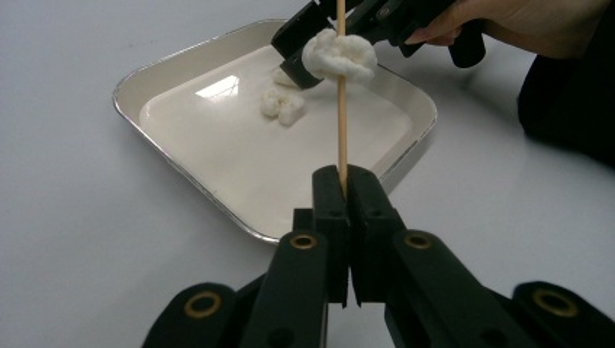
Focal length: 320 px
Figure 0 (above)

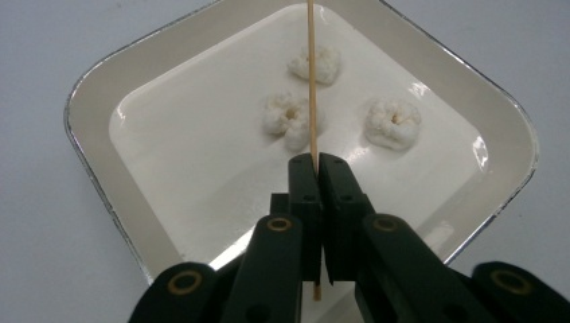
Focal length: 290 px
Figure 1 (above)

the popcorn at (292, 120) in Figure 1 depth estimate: 12.4 centimeters
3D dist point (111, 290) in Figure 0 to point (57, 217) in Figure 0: 4.7 centimeters
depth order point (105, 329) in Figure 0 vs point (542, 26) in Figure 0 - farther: Point (542, 26) in Figure 0
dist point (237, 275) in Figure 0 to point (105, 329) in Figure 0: 5.2 centimeters
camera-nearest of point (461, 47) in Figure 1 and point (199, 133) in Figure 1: Point (199, 133) in Figure 1
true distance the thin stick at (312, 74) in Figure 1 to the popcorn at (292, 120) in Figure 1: 2.7 centimeters
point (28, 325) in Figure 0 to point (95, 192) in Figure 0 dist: 6.0 centimeters
